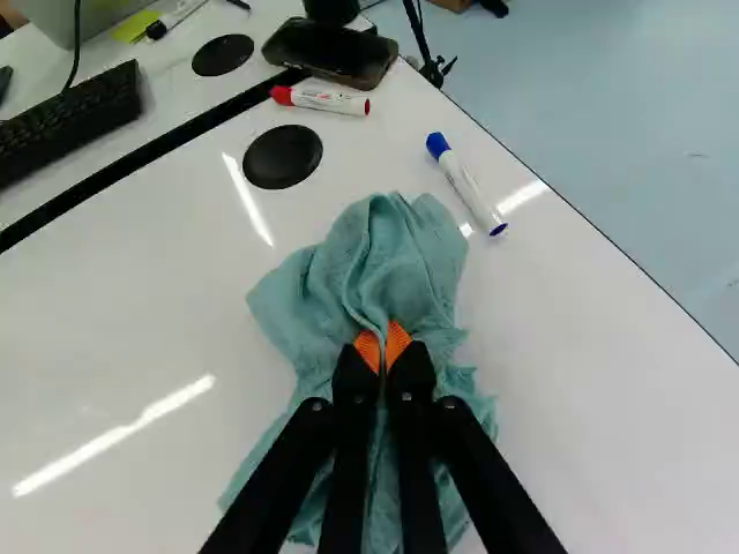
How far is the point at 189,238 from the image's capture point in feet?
0.903

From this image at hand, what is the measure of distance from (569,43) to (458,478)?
2147 mm

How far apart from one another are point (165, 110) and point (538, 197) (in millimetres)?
454

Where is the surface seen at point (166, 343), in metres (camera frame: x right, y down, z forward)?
(-0.185, 0.049, 0.237)

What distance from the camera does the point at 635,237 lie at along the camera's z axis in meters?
1.037

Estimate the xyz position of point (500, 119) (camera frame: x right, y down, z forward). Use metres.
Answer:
(0.573, -0.796, 1.294)

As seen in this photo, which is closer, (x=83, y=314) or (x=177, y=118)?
(x=83, y=314)

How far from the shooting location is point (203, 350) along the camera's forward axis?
0.232 meters

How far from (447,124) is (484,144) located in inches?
1.86

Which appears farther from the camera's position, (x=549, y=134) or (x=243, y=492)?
(x=549, y=134)

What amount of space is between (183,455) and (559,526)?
26.4 cm

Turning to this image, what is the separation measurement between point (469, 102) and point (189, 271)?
1546 mm

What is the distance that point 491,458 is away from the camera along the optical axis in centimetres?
9.9

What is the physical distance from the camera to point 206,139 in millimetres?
323

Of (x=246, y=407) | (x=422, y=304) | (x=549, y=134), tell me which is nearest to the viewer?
(x=422, y=304)

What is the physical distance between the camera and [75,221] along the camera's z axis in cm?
30.1

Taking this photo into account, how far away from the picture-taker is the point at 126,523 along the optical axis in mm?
190

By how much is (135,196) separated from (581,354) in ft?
1.503

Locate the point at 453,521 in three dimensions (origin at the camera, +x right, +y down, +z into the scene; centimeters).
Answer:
(3.6, 11.3, 13.1)

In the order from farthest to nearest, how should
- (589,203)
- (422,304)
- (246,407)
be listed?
(589,203)
(246,407)
(422,304)

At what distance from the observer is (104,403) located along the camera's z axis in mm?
224

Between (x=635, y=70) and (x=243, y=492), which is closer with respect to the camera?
(x=243, y=492)

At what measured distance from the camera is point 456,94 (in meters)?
1.377
